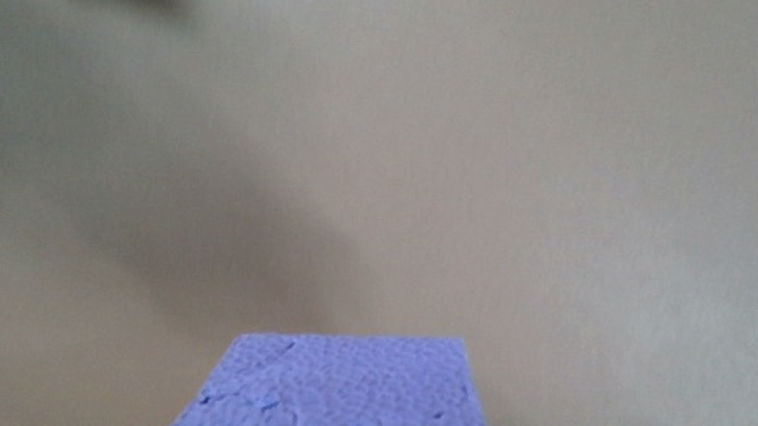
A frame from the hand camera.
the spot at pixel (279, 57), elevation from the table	0.00 m
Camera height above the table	0.29 m
